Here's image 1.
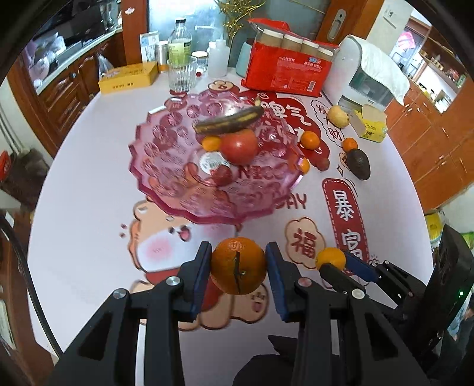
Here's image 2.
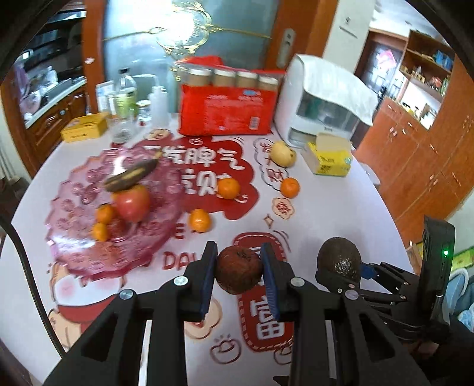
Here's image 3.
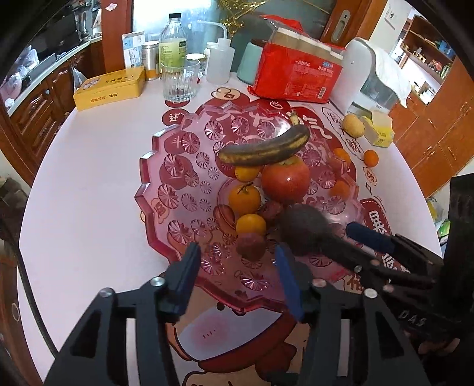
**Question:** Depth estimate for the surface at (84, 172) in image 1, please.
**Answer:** 273 mm

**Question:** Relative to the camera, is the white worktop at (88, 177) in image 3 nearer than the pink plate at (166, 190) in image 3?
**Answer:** nope

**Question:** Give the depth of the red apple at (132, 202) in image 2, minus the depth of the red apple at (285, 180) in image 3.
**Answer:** 48 mm

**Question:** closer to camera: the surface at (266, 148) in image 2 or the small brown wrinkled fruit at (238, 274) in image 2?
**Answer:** the small brown wrinkled fruit at (238, 274) in image 2

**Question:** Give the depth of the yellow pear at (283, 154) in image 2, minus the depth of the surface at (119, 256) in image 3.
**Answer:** 251 mm

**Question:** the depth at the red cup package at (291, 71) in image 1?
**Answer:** 411 mm

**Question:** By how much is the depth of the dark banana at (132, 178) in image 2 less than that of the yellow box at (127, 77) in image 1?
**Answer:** 111 mm

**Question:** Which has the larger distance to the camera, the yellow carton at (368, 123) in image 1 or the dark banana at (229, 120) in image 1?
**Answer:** the yellow carton

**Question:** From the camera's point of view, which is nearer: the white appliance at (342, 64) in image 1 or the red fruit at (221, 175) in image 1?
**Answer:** the red fruit

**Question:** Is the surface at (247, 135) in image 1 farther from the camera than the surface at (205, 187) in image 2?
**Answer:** nope

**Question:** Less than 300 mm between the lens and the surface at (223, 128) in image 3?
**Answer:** yep

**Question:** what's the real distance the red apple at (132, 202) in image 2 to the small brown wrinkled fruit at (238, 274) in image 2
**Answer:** 233 mm

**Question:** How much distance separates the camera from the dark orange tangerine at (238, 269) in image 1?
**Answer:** 103 mm

